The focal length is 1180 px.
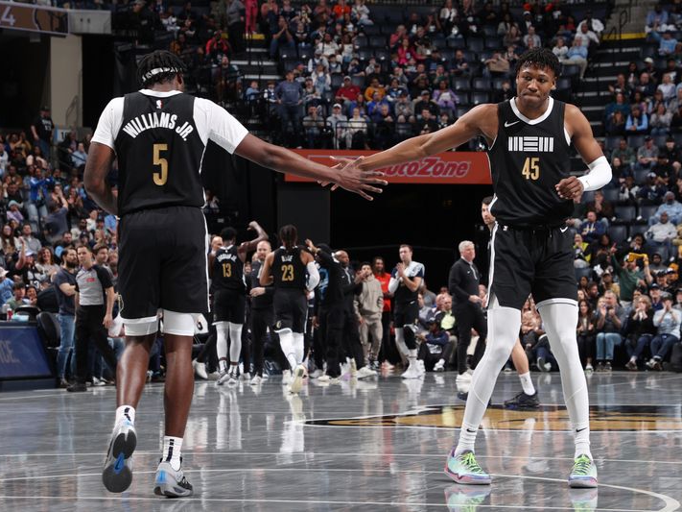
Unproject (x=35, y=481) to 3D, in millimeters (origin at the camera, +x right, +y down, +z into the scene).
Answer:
(-1764, 1303, 6853)

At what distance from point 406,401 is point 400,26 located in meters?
19.2

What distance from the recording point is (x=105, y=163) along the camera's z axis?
6.19 m

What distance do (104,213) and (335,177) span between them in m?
18.8

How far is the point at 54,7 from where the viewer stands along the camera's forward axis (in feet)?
102

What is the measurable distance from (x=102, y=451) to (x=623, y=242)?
57.7 feet

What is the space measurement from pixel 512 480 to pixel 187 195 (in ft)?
7.78

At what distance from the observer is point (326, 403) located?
42.6ft

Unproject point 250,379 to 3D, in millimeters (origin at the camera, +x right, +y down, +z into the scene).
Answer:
(-1350, 1853, 17738)

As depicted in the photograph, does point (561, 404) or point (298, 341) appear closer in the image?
point (561, 404)

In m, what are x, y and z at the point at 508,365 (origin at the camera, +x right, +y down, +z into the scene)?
(3.10, 2.02, 21.84)

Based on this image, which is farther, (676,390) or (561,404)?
(676,390)

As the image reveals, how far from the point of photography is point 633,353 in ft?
69.1

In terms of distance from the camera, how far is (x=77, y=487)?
6.52 m

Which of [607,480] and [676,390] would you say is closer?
[607,480]

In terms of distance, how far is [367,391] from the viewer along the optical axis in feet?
50.2

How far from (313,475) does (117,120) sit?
90.7 inches

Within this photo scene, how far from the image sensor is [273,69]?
29.9m

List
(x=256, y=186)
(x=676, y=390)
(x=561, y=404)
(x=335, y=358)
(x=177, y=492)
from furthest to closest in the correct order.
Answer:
(x=256, y=186) → (x=335, y=358) → (x=676, y=390) → (x=561, y=404) → (x=177, y=492)

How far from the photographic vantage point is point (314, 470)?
7.05 m

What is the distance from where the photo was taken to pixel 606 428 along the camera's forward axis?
954 centimetres

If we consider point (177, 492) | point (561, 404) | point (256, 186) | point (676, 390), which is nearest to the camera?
point (177, 492)

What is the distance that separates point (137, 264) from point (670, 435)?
4727 millimetres
